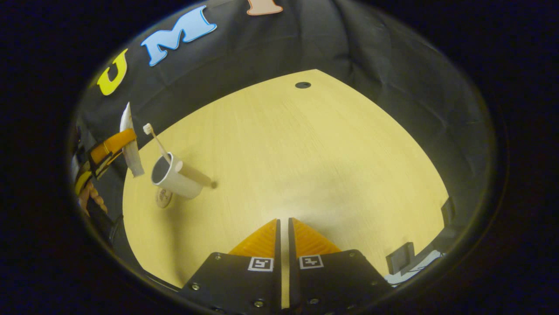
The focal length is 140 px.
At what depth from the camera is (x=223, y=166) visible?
1.003 feet

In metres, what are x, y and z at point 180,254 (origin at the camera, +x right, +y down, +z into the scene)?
(-0.214, 0.214, 0.214)

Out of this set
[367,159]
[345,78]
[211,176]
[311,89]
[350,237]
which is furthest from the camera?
[345,78]

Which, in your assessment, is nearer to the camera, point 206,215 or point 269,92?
point 206,215

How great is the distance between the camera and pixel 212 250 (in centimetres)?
21.1

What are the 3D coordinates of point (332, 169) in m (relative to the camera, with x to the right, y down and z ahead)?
(0.102, -0.004, 0.241)

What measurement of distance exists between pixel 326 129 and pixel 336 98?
0.152 meters

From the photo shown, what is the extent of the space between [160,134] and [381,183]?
818 mm

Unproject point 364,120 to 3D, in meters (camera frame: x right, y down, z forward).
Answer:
(0.211, -0.136, 0.274)

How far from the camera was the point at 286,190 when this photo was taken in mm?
246

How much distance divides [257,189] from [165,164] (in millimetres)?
201

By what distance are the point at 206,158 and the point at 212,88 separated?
0.426 meters

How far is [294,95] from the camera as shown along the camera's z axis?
1.254 feet

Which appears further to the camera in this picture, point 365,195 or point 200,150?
point 200,150

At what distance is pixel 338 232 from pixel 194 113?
65.6 centimetres

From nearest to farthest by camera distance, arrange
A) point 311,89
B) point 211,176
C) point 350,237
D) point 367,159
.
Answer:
point 350,237 → point 367,159 → point 211,176 → point 311,89

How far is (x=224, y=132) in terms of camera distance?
0.365 m

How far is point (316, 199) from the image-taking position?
22.2 centimetres

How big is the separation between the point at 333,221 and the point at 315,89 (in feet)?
1.407

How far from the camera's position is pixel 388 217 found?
6.69 inches

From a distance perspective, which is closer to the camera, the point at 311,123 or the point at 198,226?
the point at 198,226

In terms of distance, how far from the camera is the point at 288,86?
0.418 metres

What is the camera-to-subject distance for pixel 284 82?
441 millimetres
